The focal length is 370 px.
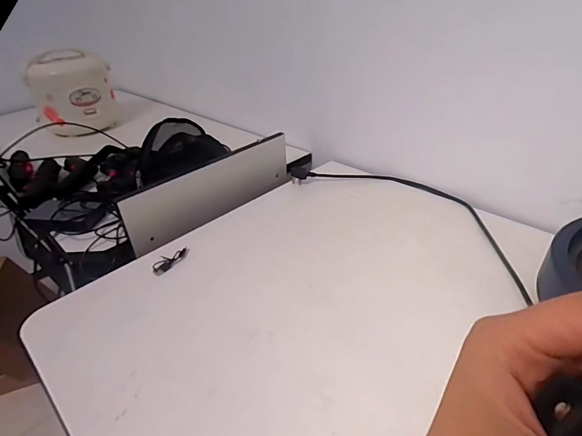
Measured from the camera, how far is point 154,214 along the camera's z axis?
2.224 feet

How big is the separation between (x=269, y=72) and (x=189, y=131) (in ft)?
1.658

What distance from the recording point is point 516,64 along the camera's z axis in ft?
2.375

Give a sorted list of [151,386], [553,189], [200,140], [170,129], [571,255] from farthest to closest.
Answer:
[200,140] > [170,129] > [553,189] > [571,255] > [151,386]

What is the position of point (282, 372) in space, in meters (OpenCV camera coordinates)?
(-0.011, 0.184, 0.446)

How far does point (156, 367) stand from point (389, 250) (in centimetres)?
38.5

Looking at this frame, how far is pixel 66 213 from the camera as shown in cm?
69.9

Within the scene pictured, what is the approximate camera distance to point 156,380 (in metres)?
0.430

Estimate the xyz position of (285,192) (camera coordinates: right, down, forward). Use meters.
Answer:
(-0.012, -0.054, 0.794)

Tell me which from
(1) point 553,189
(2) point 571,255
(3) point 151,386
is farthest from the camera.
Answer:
(1) point 553,189

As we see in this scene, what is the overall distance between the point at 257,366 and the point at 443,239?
0.381m

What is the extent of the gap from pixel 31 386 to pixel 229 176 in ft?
3.268

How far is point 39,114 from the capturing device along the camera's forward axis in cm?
121.1

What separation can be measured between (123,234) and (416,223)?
1.742 feet

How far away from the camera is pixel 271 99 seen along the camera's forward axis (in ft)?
4.074

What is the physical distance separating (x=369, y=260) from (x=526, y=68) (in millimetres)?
491

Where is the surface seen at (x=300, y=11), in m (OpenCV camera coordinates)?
(0.031, -0.663, 1.202)

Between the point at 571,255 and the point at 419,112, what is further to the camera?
the point at 419,112

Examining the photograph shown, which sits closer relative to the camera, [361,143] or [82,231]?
[82,231]

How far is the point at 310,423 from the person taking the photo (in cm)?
39.6

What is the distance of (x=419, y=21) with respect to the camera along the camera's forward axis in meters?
0.821

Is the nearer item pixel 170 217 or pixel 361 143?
pixel 170 217

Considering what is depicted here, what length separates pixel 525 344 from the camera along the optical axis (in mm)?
117
